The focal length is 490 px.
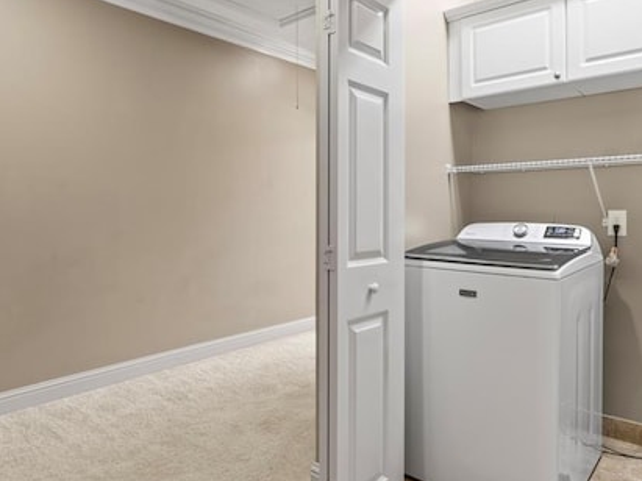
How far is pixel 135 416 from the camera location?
2.89 m

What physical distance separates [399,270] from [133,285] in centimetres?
227

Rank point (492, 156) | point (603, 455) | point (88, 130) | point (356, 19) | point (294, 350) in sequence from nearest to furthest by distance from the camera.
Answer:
point (356, 19) < point (603, 455) < point (492, 156) < point (88, 130) < point (294, 350)

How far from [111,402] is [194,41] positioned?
2.46m

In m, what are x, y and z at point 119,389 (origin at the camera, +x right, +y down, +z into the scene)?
(-1.22, 0.92, 3.29)

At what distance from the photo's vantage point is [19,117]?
9.69 ft

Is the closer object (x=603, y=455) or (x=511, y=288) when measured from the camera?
(x=511, y=288)

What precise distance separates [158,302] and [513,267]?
2632 mm

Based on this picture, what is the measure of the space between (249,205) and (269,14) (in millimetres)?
1461

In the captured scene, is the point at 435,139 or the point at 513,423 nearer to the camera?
the point at 513,423

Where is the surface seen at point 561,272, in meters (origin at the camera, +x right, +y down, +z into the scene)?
(0.82, 0.11, 1.59)

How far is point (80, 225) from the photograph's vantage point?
3215 millimetres

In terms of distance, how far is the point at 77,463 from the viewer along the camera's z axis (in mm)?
2411

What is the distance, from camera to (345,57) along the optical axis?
4.95 feet

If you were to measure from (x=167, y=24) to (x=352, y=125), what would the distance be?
2.53 metres

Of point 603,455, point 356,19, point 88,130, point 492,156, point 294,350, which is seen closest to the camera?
point 356,19

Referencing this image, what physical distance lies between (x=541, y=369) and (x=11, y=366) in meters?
2.82

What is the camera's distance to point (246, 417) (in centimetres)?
278

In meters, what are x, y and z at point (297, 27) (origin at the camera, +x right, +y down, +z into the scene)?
(-0.17, -1.69, 3.86)

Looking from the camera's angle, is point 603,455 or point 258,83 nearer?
point 603,455

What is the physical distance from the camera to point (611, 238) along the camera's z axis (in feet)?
7.11

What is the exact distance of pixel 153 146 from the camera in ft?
11.4

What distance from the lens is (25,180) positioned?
2999 mm
